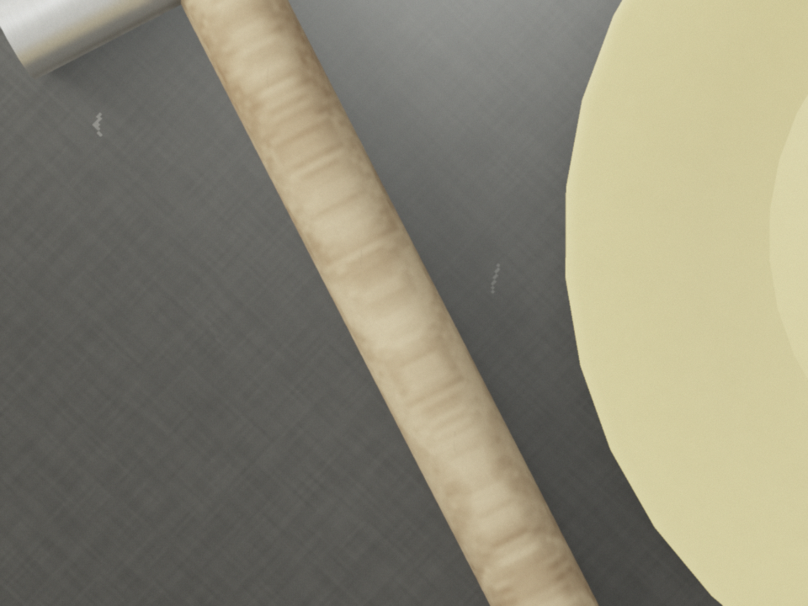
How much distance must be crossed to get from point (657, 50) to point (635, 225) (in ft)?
0.148

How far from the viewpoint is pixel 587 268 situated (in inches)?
22.02

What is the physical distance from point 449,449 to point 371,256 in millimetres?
53

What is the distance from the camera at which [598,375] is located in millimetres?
559

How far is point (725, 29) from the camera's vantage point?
567 mm

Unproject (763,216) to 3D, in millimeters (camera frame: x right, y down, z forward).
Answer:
(94, -23, 577)

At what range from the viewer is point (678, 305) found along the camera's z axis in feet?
1.866

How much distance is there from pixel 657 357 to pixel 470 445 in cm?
5.4

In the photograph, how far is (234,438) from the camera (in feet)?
1.911

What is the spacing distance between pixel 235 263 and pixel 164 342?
28 millimetres

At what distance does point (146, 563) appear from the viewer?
583 mm

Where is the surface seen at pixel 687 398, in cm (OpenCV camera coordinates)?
(7.3, 2.5, 56.7)

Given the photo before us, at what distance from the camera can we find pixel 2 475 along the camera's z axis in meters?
0.583

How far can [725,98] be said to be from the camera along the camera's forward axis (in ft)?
1.872

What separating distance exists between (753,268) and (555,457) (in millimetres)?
72

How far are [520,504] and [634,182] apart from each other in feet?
0.287

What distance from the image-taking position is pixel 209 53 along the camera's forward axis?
0.564m

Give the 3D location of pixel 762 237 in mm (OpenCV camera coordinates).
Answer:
(94, -17, 577)
